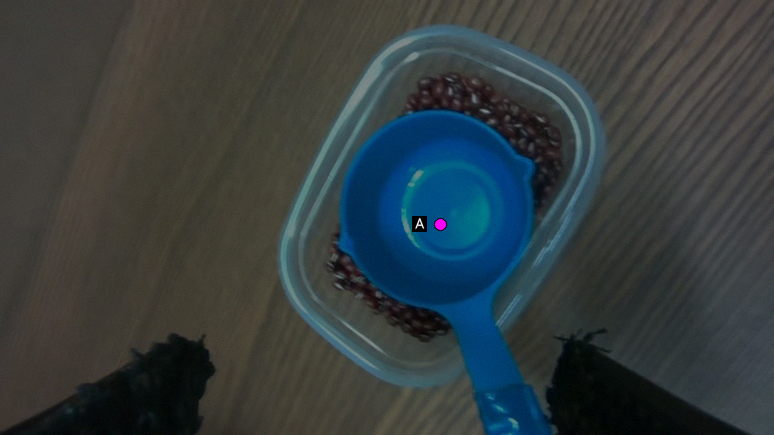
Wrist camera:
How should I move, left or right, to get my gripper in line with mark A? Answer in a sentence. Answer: To reach mark A, the hand has to go right.
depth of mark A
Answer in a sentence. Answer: The camera's distance to mark A comes out to 0.209 meters.
